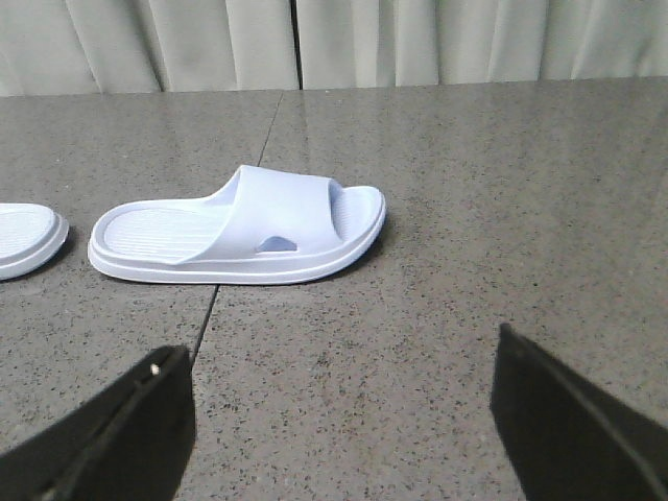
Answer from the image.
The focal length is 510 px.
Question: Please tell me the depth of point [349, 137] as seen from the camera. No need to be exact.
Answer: 0.60m

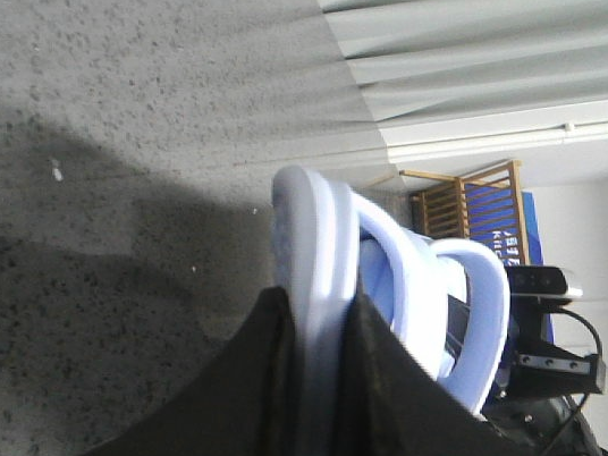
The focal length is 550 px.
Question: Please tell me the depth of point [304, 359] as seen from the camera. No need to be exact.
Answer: 0.11m

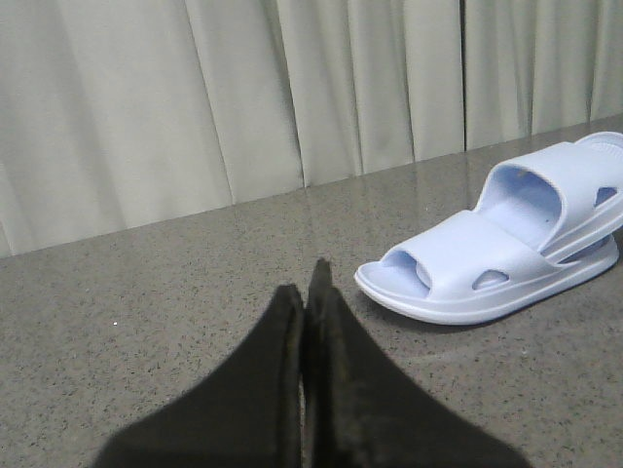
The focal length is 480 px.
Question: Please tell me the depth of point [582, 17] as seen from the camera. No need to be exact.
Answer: 0.81m

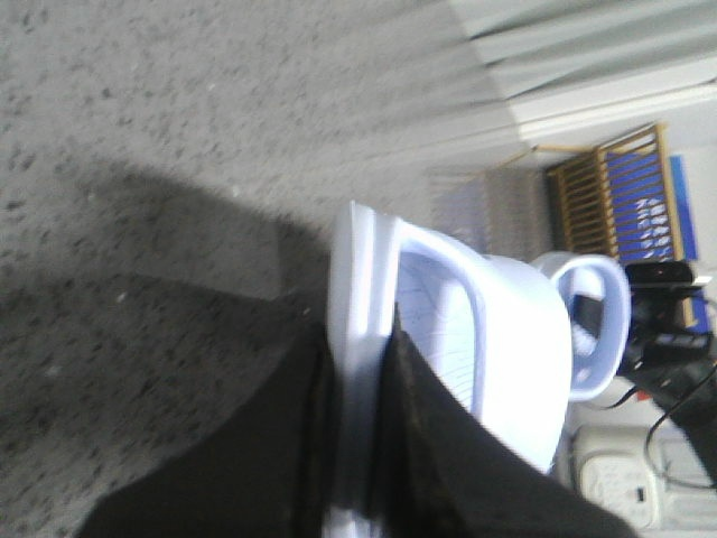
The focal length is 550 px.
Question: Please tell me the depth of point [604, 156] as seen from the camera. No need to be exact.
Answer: 1.29m

